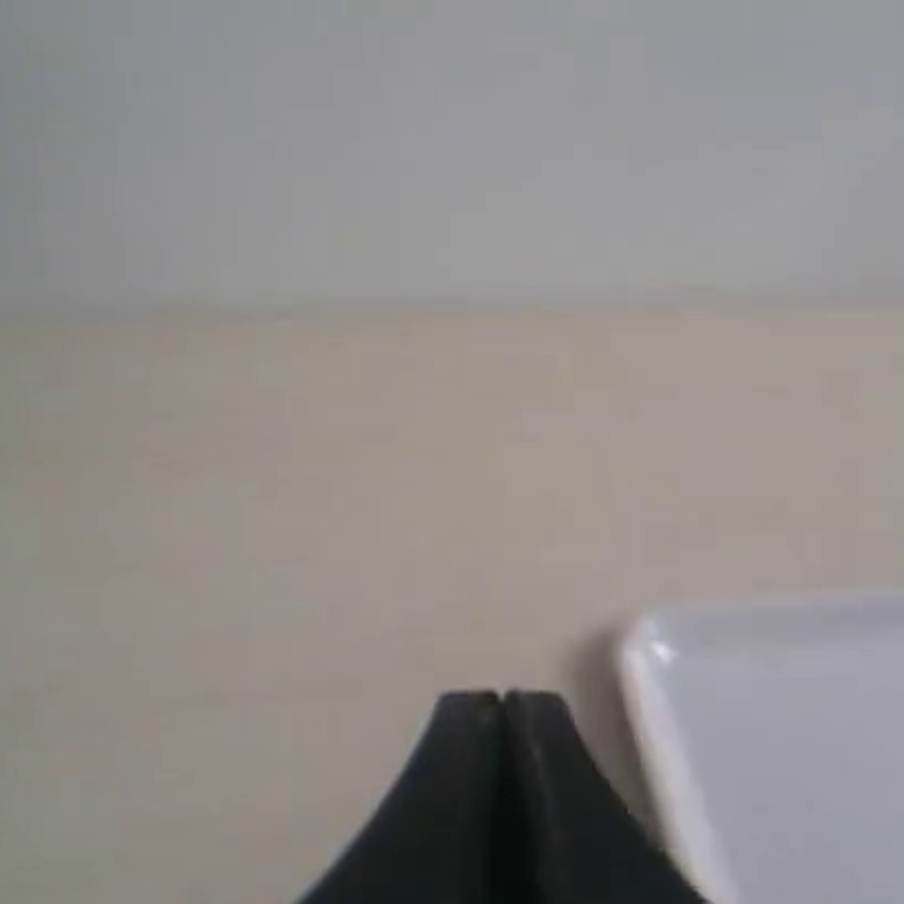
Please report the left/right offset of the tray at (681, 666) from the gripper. right by 6.3 cm
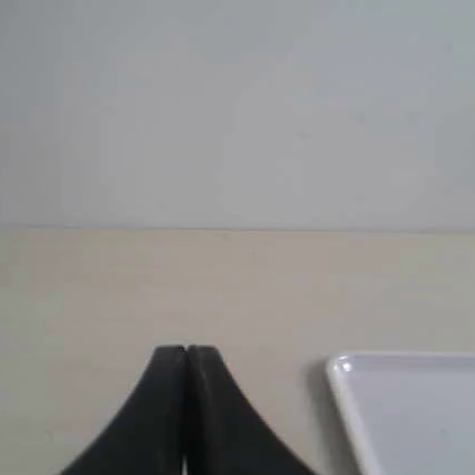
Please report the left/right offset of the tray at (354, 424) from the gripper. right by 11.8 cm
